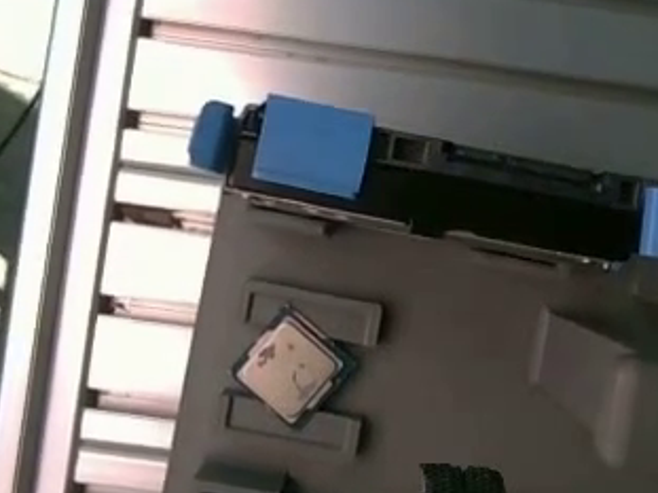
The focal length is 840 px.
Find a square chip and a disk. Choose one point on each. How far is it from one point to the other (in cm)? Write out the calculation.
Square chip: at (290, 371), depth ≈ 33.5 cm
Disk: at (466, 189), depth ≈ 20.3 cm
Offset in the image plane ≈ 9.5 cm
Depth offset = 33.5 − 20.3 = 13.2 cm
Straight-line distance = √(offset in the image plane² + depth offset²) = √(9.5² + 13.2²) = 16.3 cm
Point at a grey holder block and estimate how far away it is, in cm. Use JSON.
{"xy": [614, 400], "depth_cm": 21.6}
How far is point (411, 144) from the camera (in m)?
0.21
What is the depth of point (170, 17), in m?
0.36
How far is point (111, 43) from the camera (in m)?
0.36
